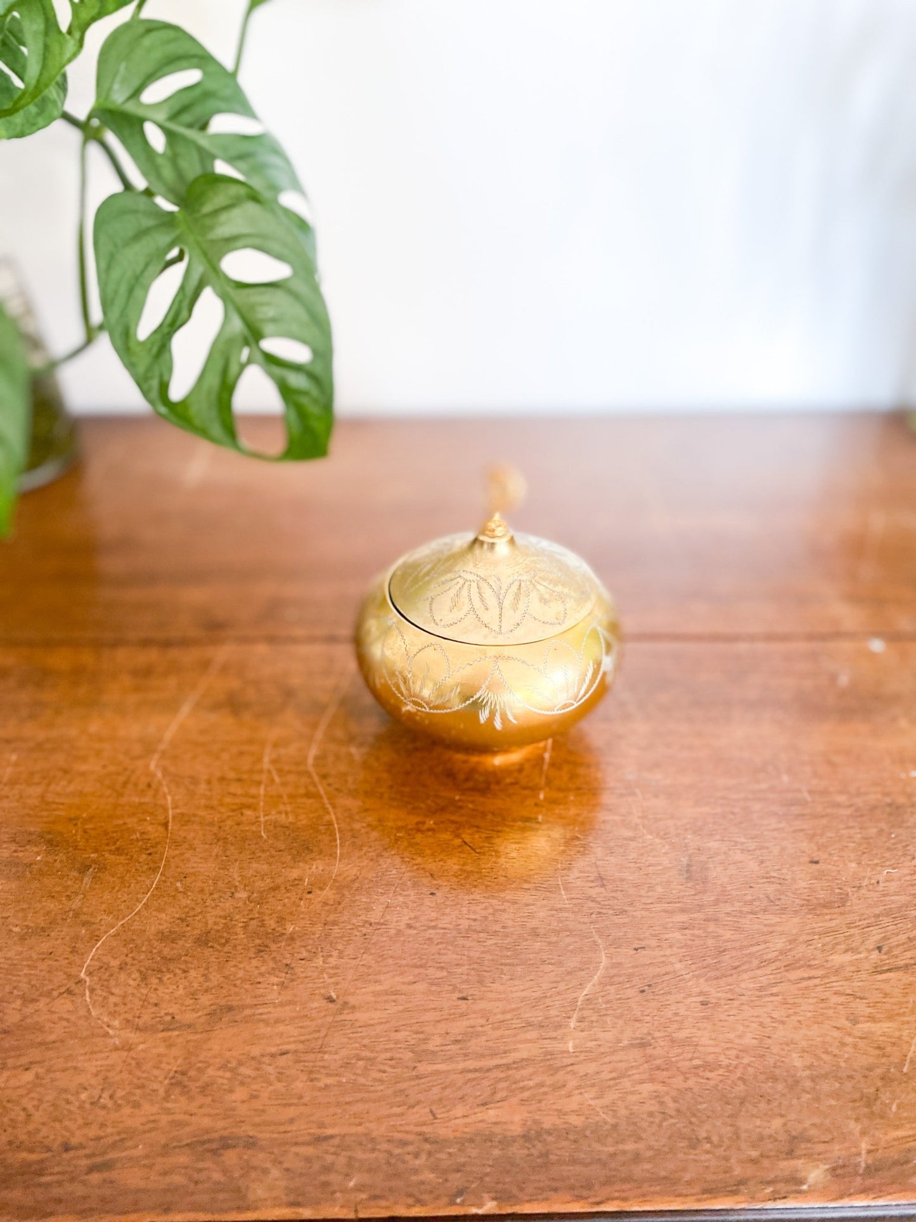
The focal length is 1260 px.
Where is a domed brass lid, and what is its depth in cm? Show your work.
Pixel: (494, 588)
Opposite edges: (388, 585), (596, 590)
Apparent size = sqrt((596 - 388)^2 + (590 - 585)^2) = 208 px
Physical size: about 8.3 cm
Depth = focal length * physical size / apparent size = 1260 * 8.3 / 208 = 50.3 cm
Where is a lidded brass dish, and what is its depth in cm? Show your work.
Pixel: (489, 638)
Opposite edges: (357, 643), (618, 631)
Apparent size = sqrt((618 - 357)^2 + (643 - 631)^2) = 261 px
Physical size: about 10.5 cm
Depth = focal length * physical size / apparent size = 1260 * 10.5 / 261 = 50.7 cm
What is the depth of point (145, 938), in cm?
47.8
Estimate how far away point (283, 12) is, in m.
0.70
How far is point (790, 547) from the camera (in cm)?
69.8
